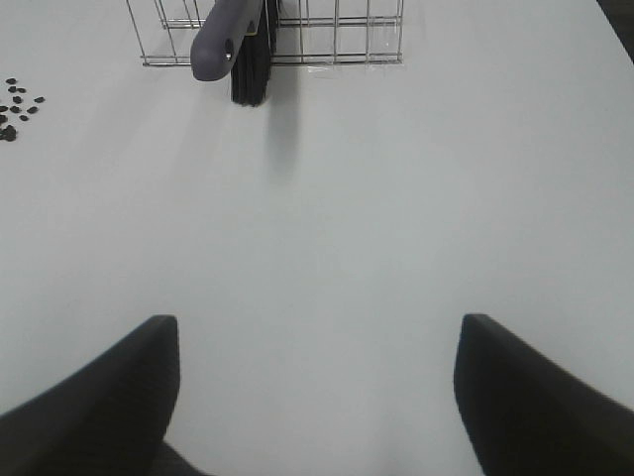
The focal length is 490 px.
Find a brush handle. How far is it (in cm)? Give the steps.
Position in the image: (232, 19)
Edge pixels: (203, 25), (240, 46)
Size in pixels = √((240 − 203)² + (46 − 25)²) = 43 px
Real size ≈ 3.1 cm
Distance = focal length × real size ÷ size in pixels = 490 × 3.1 ÷ 43 = 35.3 cm
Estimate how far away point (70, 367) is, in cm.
34.8
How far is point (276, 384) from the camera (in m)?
0.338
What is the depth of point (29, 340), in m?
0.362
